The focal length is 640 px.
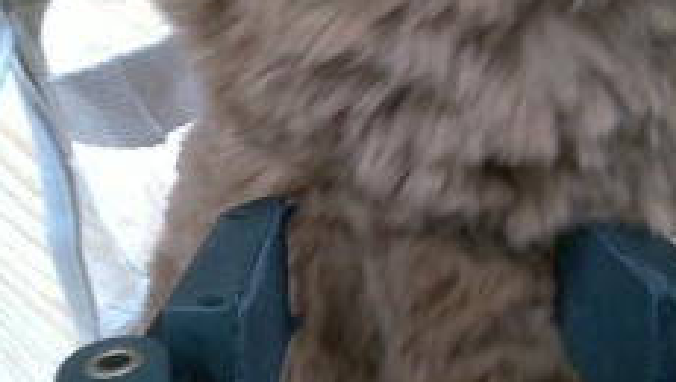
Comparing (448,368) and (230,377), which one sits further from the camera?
(448,368)

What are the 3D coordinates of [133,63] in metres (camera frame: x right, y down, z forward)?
(-0.051, -0.032, 0.164)

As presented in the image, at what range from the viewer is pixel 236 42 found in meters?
0.092

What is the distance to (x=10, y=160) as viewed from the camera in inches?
13.80

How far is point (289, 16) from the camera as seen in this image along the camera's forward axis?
8.7 cm

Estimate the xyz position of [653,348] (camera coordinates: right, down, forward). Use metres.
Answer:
(0.035, 0.018, 0.069)

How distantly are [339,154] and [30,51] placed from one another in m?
0.084

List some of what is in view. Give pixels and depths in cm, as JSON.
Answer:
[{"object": "plush toy", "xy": [486, 69], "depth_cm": 8.2}]

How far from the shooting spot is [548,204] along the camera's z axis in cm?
8.8

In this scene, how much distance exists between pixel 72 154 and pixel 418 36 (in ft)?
0.387

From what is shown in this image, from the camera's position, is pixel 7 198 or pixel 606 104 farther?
pixel 7 198

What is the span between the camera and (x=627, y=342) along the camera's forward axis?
0.245 ft

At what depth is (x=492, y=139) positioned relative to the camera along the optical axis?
0.084 m

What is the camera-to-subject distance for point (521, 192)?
88 millimetres

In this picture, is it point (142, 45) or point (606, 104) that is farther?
point (142, 45)

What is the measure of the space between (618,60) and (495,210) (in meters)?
0.025

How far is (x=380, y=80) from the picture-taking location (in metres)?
0.086
